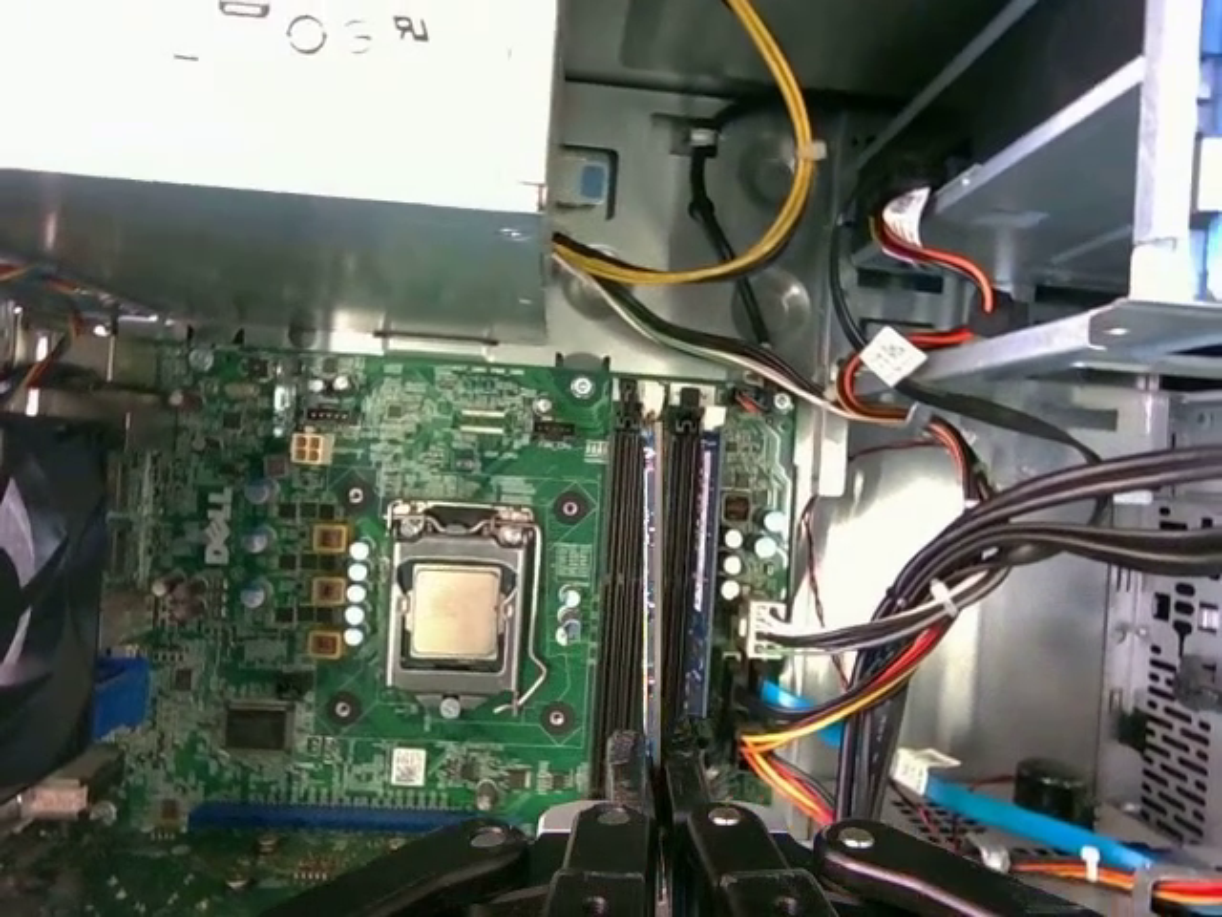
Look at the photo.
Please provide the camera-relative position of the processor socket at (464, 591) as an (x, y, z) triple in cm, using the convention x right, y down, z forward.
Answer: (-4.9, 4.2, 26.1)
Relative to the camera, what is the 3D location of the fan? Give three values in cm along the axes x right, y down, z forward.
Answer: (-14.3, -0.2, 19.3)
